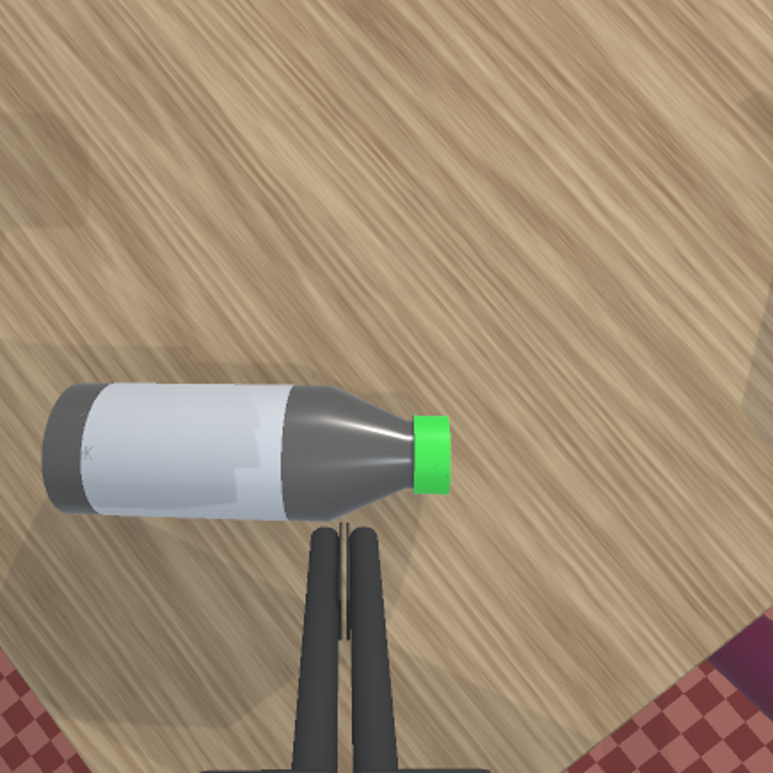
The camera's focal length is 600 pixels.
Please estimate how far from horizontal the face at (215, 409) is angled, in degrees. 42°
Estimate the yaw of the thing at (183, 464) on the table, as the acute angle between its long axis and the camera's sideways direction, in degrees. 1°
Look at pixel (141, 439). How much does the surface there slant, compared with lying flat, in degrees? 15°
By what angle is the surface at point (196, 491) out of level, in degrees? 27°
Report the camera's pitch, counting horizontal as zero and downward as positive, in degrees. 88°
